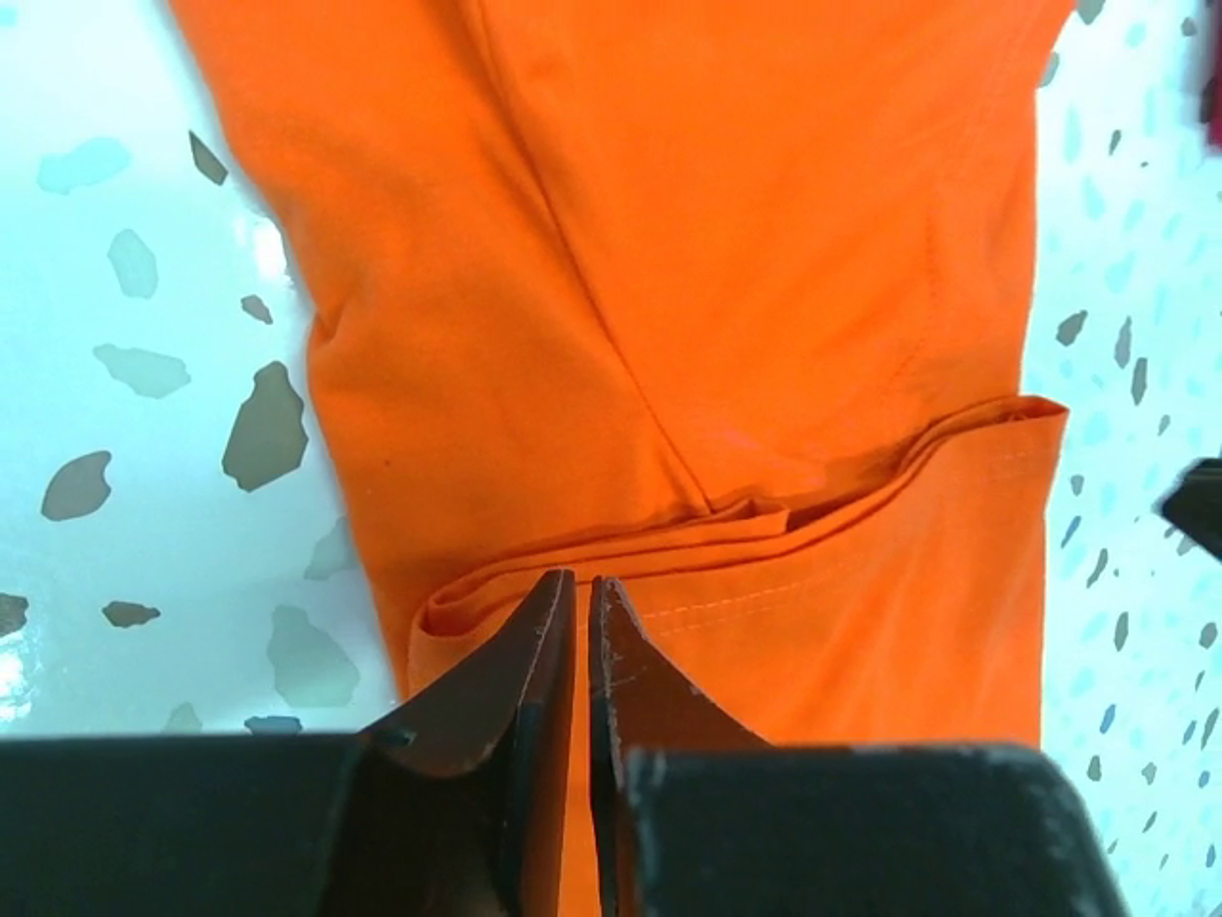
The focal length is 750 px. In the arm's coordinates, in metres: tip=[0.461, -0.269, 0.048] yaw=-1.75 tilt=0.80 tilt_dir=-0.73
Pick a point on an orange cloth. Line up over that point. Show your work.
Orange cloth: at (669, 276)
Going straight down, the gripper lands at: (535, 555)
Gap right in the image ≈ 0.030 m
Gap up in the image ≈ 0.062 m
Image right, in the arm's axes = (cos(yaw), sin(yaw)) = (cos(-1.75), sin(-1.75)) = (-0.178, -0.984)
Image up, in the arm's axes = (-sin(yaw), cos(yaw)) = (0.984, -0.178)
Move = gap right × image right + gap up × image up = 0.030 × (-0.178, -0.984) + 0.062 × (0.984, -0.178) = (0.056, -0.041) m
New position = tip + move = (0.461, -0.269) + (0.056, -0.041) = (0.517, -0.310) m
Distance to move = √(0.056² + (-0.041)²) = 0.069 m
Lined up before moving (within 0.02 m)? 0.069 ≥ 0.02, so no
